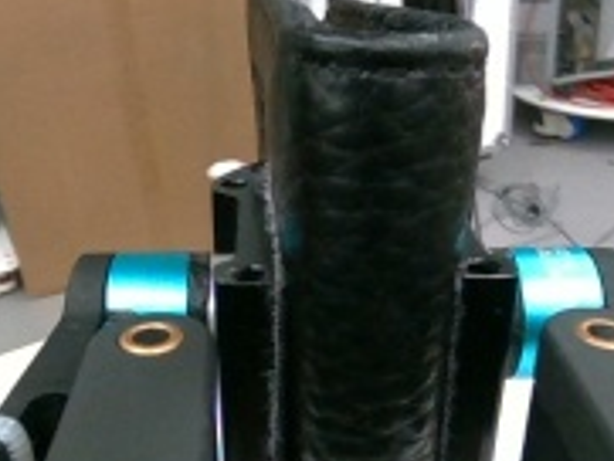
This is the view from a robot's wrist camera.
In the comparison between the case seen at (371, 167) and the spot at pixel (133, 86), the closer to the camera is the case seen at (371, 167).
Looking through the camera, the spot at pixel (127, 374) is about 7.1 centimetres away.
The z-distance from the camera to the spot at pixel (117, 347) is 7.5 centimetres.
